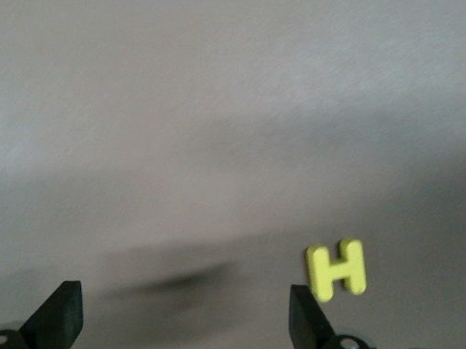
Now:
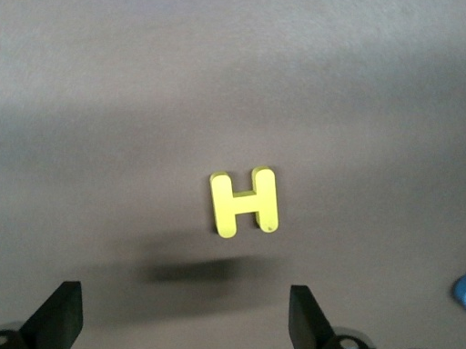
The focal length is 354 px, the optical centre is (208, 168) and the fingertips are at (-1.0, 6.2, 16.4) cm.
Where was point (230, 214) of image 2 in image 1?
[327, 281]
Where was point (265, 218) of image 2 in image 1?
[355, 282]
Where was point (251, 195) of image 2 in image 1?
[343, 264]
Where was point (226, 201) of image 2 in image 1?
[324, 270]
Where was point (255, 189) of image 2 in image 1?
[346, 258]
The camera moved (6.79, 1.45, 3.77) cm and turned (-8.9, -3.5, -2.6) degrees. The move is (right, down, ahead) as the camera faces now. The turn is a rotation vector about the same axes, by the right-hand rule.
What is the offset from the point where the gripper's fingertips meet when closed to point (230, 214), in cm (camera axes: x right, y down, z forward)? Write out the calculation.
Same point in image 1: (327, 281)
Lens distortion: small
Without the rotation = (327, 281) rotated by (8.9, 3.5, 2.6) degrees = (343, 230)
Disparity in x = 343 − 230 = 113 px
Pixels from centre = 343 − 208 = 135 px
Depth = (focal length × move right − pixels from centre × move ahead) ÷ disparity = (354 × 6.79 − 135 × 3.77) ÷ 113 = (2403.66 − 508.95) ÷ 113 = 1894.71 ÷ 113 = 16.8 cm
Right of the camera = (x − centre x) × depth ÷ focal length = (230 − 208) × 16.8 ÷ 354 = 1.0 cm
Down from the camera = (y − centre y) × depth ÷ focal length = (214 − 168) × 16.8 ÷ 354 = 2.2 cm
From the fingertips = (right, down, depth) − fingertips = (1.0, 2.2, 16.8) − (-1.0, 6.2, 16.4) = (2.0, -4.0, 0.4) cm
Between the fingers? no
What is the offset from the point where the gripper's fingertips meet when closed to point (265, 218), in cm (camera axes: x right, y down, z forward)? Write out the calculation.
Same point in image 1: (355, 282)
Lens distortion: small
Without the rotation = (355, 282) rotated by (8.9, 3.5, 2.6) degrees = (371, 233)
Disparity in x = 371 − 265 = 106 px
Pixels from centre = 371 − 208 = 163 px
Depth = (focal length × move right − pixels from centre × move ahead) ÷ disparity = (354 × 6.79 − 163 × 3.77) ÷ 106 = (2403.66 − 614.51) ÷ 106 = 1789.15 ÷ 106 = 16.9 cm
Right of the camera = (x − centre x) × depth ÷ focal length = (265 − 208) × 16.9 ÷ 354 = 2.7 cm
Down from the camera = (y − centre y) × depth ÷ focal length = (218 − 168) × 16.9 ÷ 354 = 2.4 cm
From the fingertips = (right, down, depth) − fingertips = (2.7, 2.4, 16.9) − (-1.0, 6.2, 16.4) = (3.7, -3.8, 0.5) cm
Between the fingers? no
